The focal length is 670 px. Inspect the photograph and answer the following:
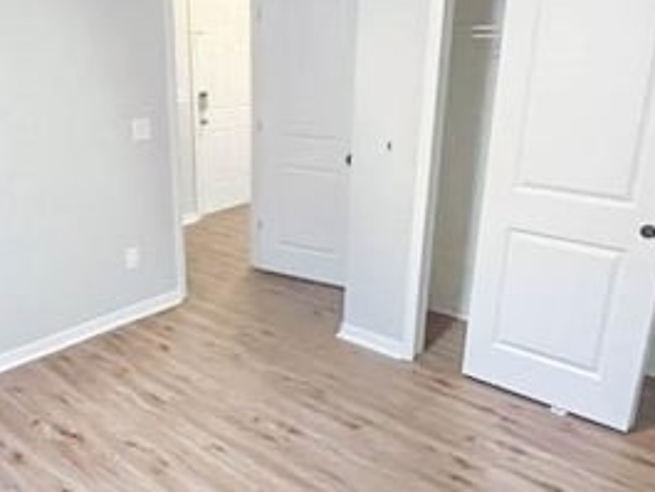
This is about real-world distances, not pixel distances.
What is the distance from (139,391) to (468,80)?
2338mm

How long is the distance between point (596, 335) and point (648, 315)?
22cm

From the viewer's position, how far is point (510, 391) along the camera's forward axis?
10.6ft

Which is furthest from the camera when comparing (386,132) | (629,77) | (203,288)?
(203,288)

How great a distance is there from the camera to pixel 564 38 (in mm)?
2736

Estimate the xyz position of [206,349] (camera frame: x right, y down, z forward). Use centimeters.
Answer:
(-67, 55, 348)

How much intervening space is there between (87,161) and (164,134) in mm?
522

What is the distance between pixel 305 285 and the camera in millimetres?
4463

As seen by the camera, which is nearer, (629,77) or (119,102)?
(629,77)

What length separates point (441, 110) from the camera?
315 cm

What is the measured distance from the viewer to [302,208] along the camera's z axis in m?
4.41

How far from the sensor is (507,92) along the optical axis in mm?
2915

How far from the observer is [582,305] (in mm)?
2946

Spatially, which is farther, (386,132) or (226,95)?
(226,95)

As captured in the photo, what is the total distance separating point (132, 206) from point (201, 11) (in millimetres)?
2428

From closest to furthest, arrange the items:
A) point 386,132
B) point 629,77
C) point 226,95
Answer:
point 629,77 → point 386,132 → point 226,95

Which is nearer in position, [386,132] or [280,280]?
[386,132]

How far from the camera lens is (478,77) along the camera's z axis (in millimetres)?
3682

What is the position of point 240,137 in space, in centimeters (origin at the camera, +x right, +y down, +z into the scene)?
(-84, -100, 612)

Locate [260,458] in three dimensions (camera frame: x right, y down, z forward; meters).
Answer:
(-0.28, 0.84, 2.62)

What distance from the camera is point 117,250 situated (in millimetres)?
3609

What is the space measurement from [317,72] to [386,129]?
1026 millimetres

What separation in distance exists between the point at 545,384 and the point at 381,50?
5.48ft
